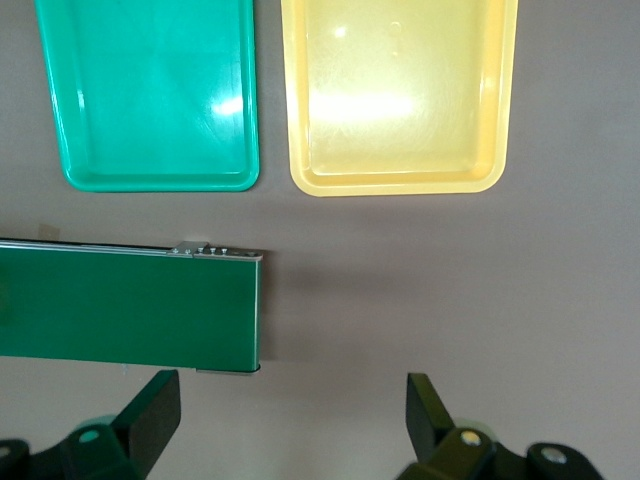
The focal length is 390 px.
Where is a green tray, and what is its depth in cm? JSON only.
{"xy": [152, 77], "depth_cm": 48.4}
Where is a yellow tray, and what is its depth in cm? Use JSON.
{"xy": [398, 84], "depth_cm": 47.7}
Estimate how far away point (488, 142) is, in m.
0.478
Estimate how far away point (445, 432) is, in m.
0.112
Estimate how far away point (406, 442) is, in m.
0.602
